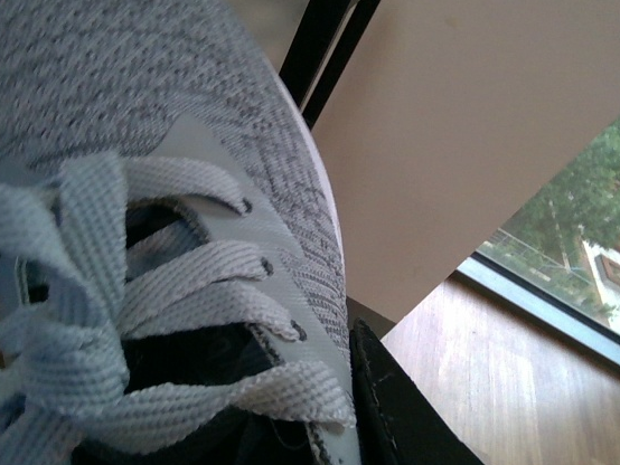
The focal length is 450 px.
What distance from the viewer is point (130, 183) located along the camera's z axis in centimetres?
7.1

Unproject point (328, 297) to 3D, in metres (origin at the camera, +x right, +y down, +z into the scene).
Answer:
(0.004, 0.013, 0.087)

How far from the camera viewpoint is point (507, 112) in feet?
1.361

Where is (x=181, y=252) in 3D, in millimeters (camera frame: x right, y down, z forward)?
(-21, 3, 74)

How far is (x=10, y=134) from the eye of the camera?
8.3cm

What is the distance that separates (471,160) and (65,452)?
450 mm

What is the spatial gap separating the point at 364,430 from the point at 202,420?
27 mm

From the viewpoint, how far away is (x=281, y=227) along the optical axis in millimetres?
88

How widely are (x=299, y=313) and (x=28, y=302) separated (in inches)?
1.65

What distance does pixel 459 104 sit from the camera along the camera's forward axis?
16.60 inches

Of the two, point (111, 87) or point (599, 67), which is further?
point (599, 67)

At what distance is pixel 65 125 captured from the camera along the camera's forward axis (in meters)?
0.081

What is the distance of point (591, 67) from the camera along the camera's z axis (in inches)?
14.79

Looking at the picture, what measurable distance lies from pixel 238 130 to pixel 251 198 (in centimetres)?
1.7

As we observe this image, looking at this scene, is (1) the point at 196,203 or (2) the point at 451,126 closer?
(1) the point at 196,203

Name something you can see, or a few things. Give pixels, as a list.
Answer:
- flat white laces (121, 296)

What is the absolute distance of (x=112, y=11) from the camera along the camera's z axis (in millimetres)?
89

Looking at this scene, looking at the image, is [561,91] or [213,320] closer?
[213,320]
